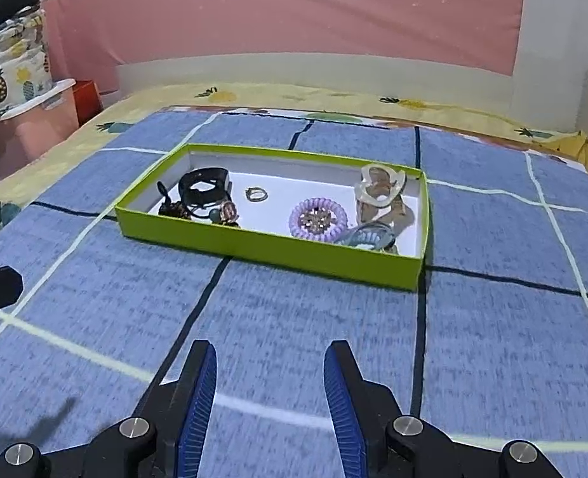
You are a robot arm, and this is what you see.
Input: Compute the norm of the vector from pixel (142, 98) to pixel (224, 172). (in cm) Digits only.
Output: 142.3
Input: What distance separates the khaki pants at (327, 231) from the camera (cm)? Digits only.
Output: No khaki pants in this image.
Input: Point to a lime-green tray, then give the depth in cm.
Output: (270, 248), 31.0 cm
